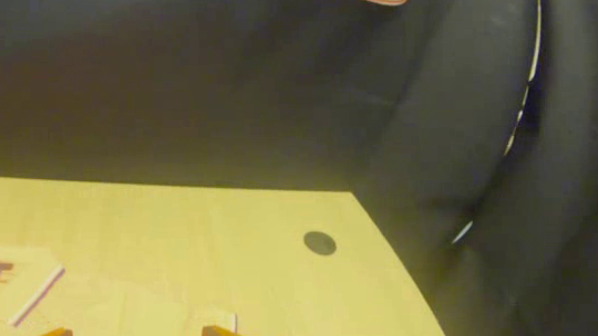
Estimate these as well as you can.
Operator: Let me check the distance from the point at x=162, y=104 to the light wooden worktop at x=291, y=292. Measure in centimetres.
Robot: 34.9 cm or so.
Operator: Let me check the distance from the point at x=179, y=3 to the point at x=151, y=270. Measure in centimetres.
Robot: 39.5 cm or so.
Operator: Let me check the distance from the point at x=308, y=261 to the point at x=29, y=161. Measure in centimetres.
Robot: 47.4 cm or so.
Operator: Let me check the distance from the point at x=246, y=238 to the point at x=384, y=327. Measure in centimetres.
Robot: 25.1 cm or so.
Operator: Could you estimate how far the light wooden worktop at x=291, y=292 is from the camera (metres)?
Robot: 0.439 m or so.
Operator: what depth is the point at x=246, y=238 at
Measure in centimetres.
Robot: About 50.9 cm.
